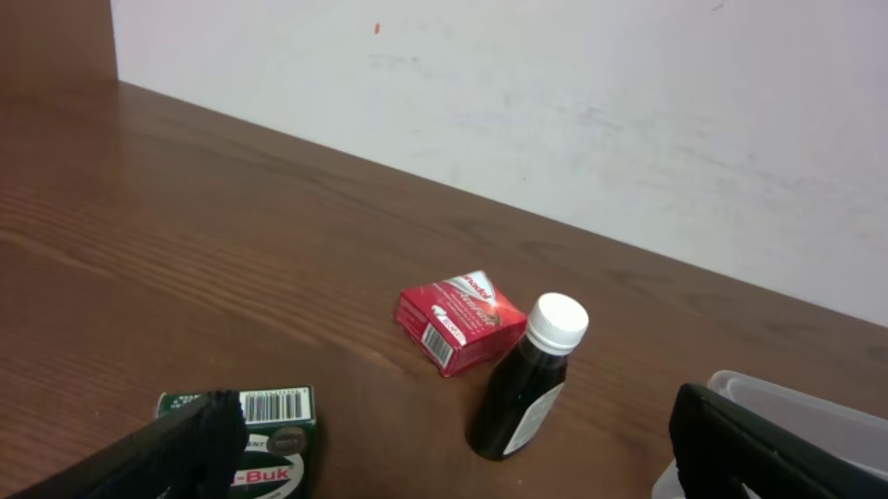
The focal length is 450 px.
From the camera's view, if a tape measure were pulled out from the bottle located at (x=529, y=374) to reach the gripper, which way would it extend, right or left?
1) right 2) left
-> 2
Is nudging the bottle located at (x=529, y=374) to the left in the camera frame the way to close the gap between it and the gripper?
1) yes 2) no
-> 1
